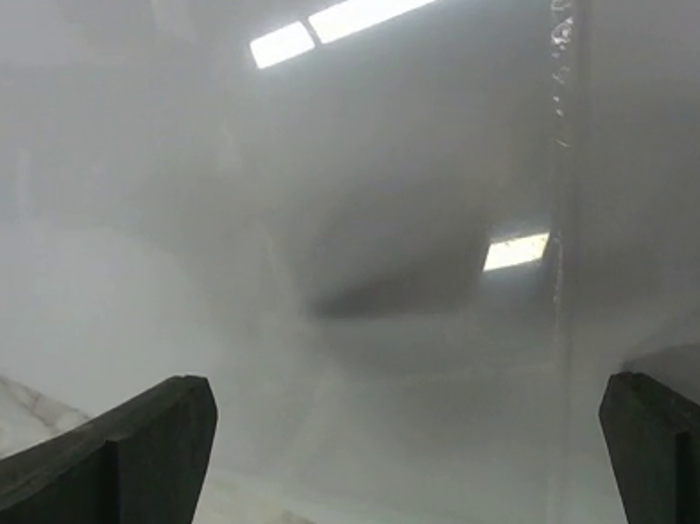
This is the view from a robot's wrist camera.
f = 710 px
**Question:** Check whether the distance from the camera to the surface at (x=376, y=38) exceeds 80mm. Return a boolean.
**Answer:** True

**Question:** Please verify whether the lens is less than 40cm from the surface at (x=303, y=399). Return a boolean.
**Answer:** True

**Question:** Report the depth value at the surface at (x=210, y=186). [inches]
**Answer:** The depth is 6.7in.

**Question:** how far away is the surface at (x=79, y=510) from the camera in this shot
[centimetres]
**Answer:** Roughly 9.8cm from the viewpoint.

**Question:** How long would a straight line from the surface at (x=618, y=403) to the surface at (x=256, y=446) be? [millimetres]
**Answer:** Around 109mm.

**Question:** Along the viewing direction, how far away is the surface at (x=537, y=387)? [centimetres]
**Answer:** Around 15.3cm.

